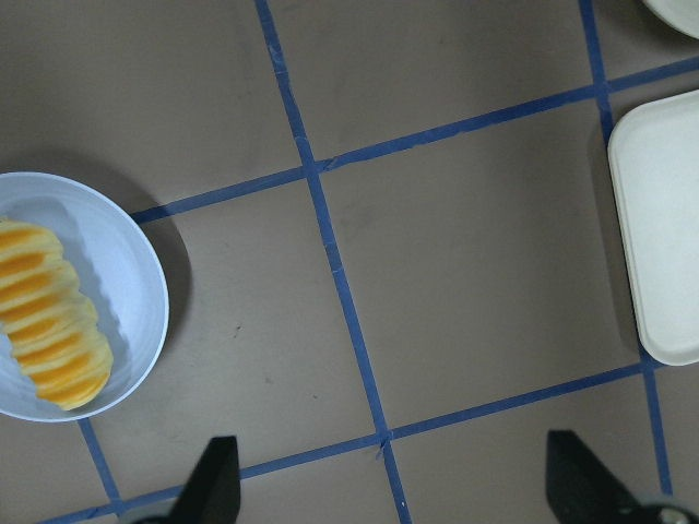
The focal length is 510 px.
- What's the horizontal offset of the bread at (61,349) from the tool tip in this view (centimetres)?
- 23.2 centimetres to the left.
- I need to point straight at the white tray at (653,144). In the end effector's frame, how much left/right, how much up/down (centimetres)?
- Shift 23.0 centimetres to the right and 12.4 centimetres up.
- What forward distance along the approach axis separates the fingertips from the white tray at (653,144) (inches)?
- 10.4 inches from the fingertips.
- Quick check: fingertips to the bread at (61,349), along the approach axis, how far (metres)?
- Around 0.221 metres to go.
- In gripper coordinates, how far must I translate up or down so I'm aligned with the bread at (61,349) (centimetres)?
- In the end effector's frame, the vertical correction needed to align with the bread at (61,349) is 3.4 centimetres down.
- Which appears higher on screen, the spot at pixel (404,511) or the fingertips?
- In the image, the fingertips appear higher than the spot at pixel (404,511).
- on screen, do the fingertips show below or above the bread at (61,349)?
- In the shot, the fingertips are below the bread at (61,349).
